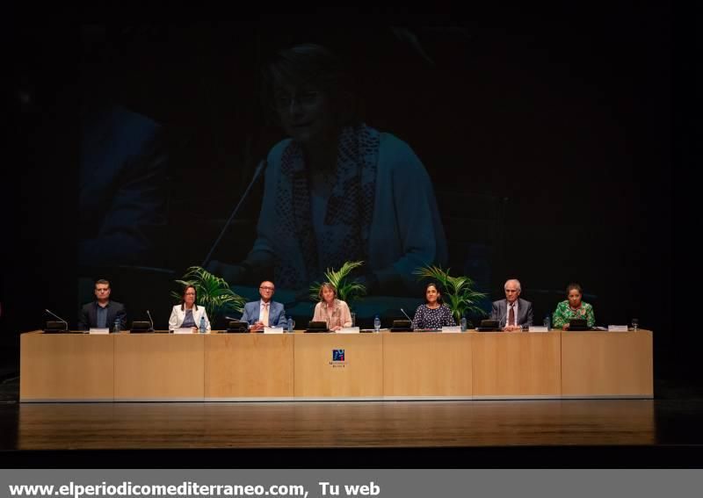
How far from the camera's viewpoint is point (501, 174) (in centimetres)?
923

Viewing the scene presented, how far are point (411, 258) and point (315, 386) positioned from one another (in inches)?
111

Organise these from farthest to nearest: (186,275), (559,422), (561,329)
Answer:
(186,275) → (561,329) → (559,422)

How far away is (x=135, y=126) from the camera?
917 centimetres

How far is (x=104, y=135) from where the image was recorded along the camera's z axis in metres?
9.16

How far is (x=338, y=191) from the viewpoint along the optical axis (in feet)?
30.2

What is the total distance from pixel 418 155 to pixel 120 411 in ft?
15.0

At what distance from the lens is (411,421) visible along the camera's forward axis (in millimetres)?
5809

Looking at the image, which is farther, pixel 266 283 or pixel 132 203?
pixel 132 203

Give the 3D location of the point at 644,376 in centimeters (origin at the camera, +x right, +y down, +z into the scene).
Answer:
(245, 107, 677)

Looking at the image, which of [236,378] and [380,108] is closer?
[236,378]

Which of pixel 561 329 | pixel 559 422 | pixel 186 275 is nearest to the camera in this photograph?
pixel 559 422

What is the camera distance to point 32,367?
6.71 metres

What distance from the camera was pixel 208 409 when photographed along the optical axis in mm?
6355

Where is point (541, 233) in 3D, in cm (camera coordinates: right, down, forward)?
(218, -18, 927)

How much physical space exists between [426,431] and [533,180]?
15.1 ft

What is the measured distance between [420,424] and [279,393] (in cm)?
151

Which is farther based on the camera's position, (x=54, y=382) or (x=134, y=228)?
(x=134, y=228)

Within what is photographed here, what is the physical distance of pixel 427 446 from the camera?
16.0 feet

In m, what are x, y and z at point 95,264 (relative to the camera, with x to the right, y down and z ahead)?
(-2.89, 0.18, 9.11)

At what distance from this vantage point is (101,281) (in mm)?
7250

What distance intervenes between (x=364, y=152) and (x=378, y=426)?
14.1 ft

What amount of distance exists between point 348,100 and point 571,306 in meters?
3.62
